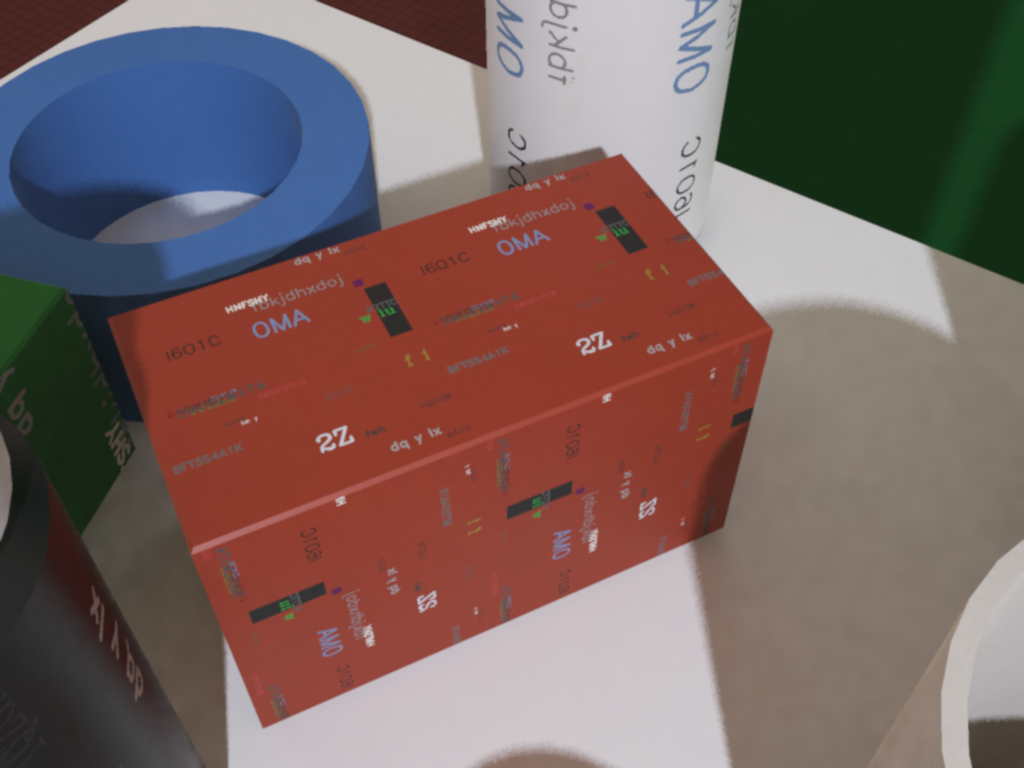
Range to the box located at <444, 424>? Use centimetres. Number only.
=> 21.0
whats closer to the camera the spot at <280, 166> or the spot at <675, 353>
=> spot at <675, 353>
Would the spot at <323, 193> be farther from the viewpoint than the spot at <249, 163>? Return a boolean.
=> False
